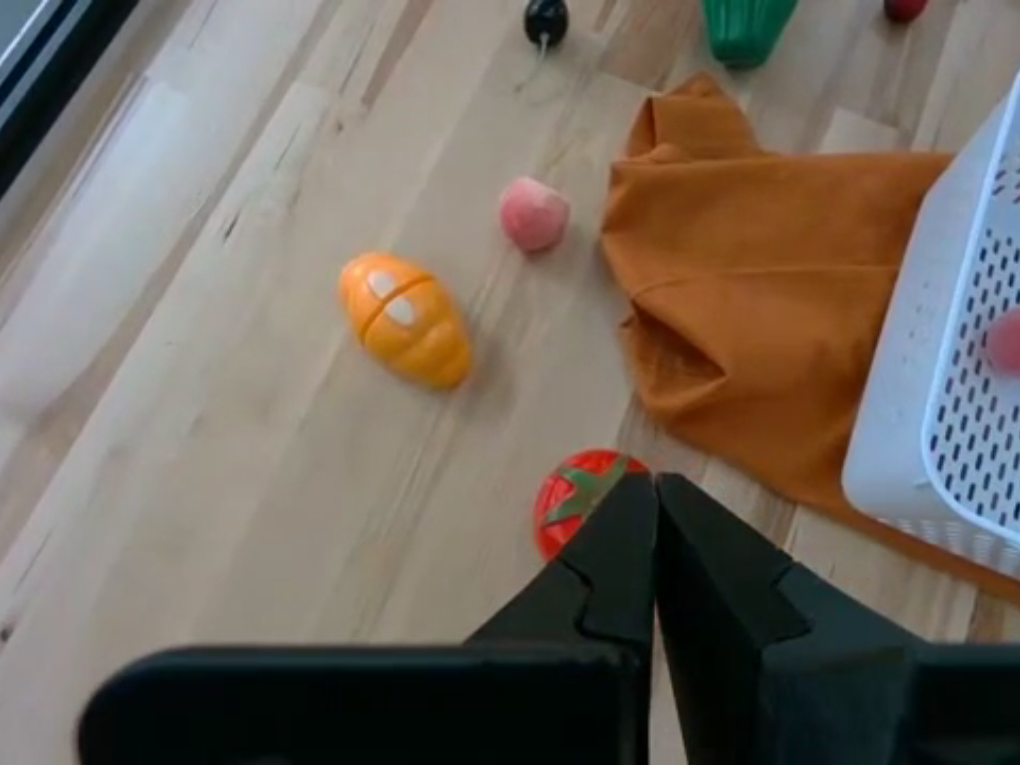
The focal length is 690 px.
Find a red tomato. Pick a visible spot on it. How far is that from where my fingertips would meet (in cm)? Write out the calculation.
Where the fingertips would meet: at (665, 509), depth ≈ 11.0 cm
Red tomato: at (576, 487), depth ≈ 26.4 cm
Ahead = object depth - fingertip depth = 26.4 - 11.0 = 15.4 cm
Right of the fingertips ≈ -1.9 cm
Down from the fingertips ≈ 1.9 cm
Straight-line distance = sqrt(ahead^2 + right^2 + down^2) = sqrt(15.4^2 + (-1.9)^2 + 1.9^2) = 15.6 cm
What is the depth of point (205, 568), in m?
0.29
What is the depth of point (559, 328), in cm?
32.6
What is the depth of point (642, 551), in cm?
7.7
